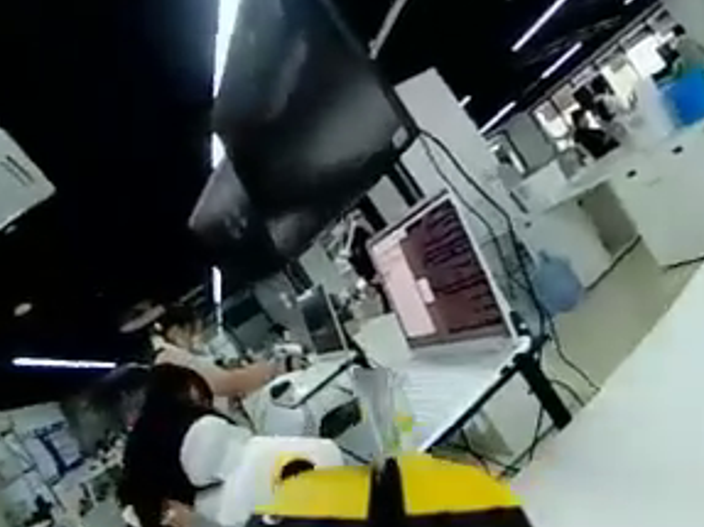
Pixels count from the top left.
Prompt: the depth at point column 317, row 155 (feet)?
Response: The z-distance from the camera to point column 317, row 155 is 2.3 feet.

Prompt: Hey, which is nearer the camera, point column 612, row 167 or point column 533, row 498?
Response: For point column 612, row 167 versus point column 533, row 498, closer to the camera is point column 533, row 498.

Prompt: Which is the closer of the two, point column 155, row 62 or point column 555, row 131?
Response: Comparing point column 155, row 62 and point column 555, row 131, the smaller distance from the camera belongs to point column 155, row 62.

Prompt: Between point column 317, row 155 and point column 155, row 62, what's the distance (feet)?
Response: The distance separating point column 317, row 155 and point column 155, row 62 is roughly 7.7 feet.

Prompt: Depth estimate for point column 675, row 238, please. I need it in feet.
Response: Point column 675, row 238 lies at roughly 8.3 feet from the camera.

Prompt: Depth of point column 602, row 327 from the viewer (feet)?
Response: Point column 602, row 327 has a depth from the camera of 8.9 feet.

